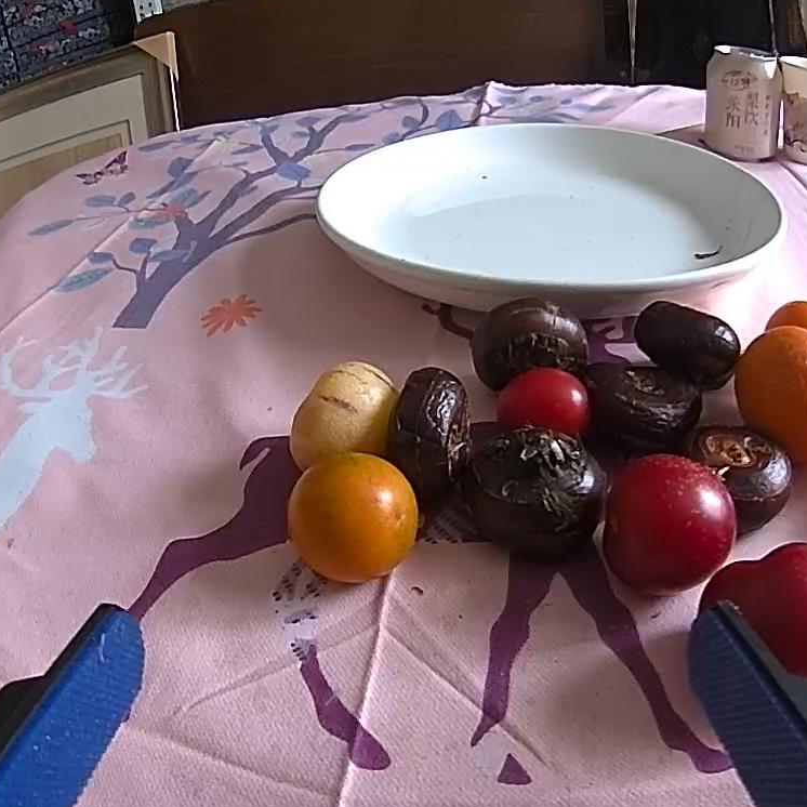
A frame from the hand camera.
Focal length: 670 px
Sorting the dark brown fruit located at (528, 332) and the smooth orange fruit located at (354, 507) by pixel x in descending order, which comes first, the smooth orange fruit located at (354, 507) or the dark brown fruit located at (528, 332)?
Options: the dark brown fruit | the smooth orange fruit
the dark brown fruit
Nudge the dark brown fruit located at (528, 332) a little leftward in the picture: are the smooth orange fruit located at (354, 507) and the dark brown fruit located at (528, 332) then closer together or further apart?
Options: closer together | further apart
closer together
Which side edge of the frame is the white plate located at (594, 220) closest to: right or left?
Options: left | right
right
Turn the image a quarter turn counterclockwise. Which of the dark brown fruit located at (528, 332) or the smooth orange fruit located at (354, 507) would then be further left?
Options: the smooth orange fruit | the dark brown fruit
the dark brown fruit
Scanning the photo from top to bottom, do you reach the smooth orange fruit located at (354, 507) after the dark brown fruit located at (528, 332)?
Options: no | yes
yes
